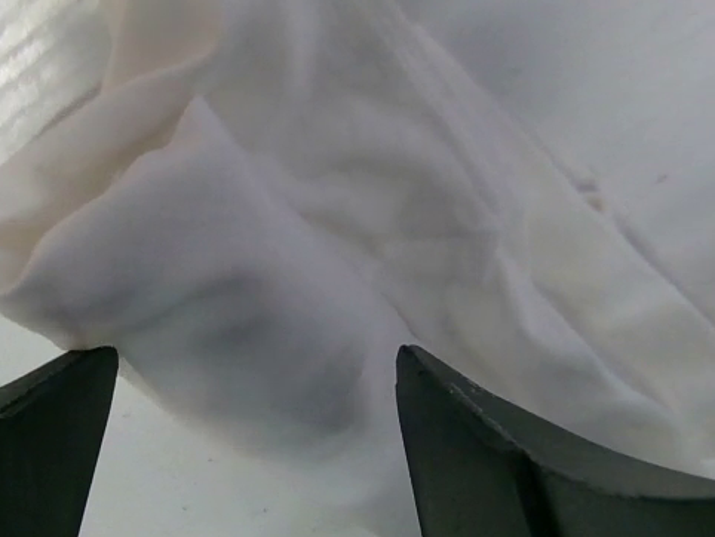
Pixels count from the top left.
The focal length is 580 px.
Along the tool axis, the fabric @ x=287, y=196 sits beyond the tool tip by 0.043 m.
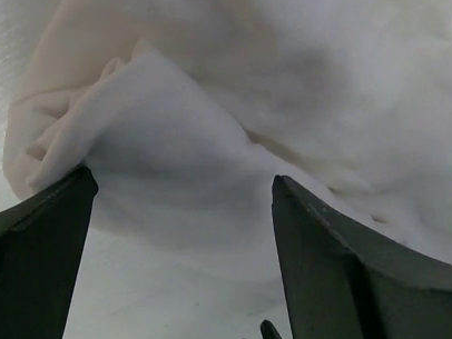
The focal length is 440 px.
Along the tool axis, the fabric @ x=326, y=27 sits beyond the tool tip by 0.050 m.
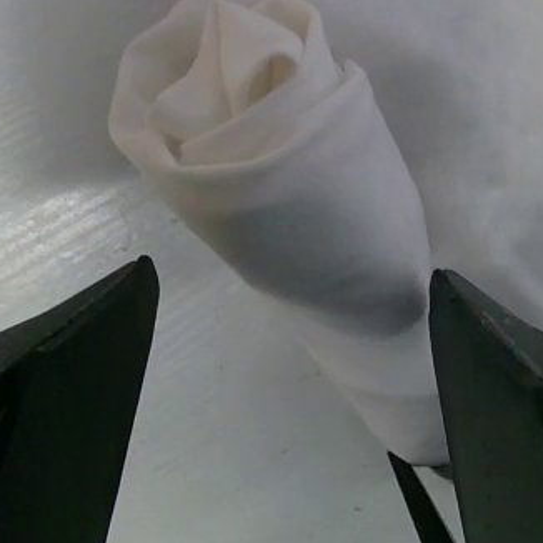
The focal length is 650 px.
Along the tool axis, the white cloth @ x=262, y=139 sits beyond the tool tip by 0.015 m.
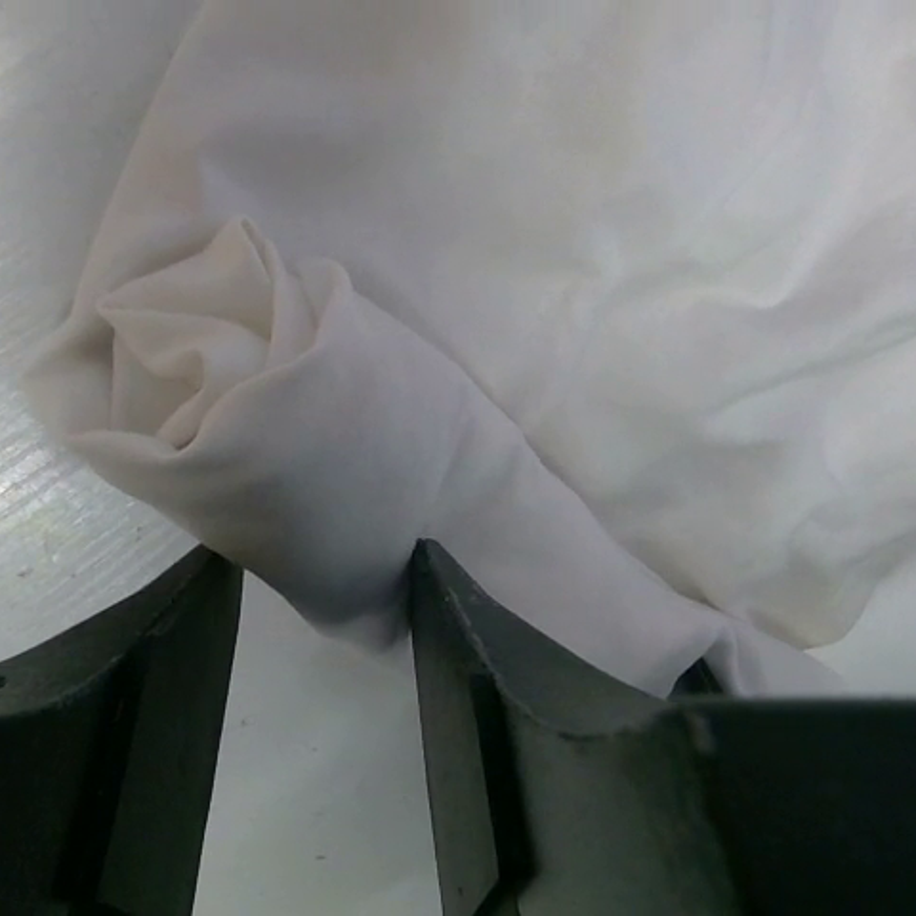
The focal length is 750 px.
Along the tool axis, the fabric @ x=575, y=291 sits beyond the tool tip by 0.060 m.
